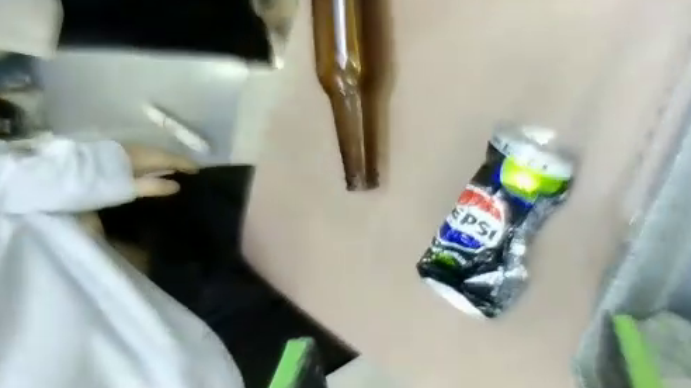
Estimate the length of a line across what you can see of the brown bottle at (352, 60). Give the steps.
Real size ≈ 4.6 cm
Opposite edges: (316, 62), (380, 60)
Apparent size = √((380 - 316)² + (62 - 60)²) = 64 px
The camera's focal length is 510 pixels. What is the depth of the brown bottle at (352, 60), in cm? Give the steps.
Depth = focal length · real size / apparent size = 510 · 4.6 / 64 = 36.7 cm
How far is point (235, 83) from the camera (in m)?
1.992
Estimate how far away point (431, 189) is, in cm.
37.6
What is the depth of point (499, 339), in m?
0.361
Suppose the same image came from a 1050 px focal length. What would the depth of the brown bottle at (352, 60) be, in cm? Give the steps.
Depth = focal length · real size / apparent size = 1050 · 4.6 / 64 = 75.5 cm
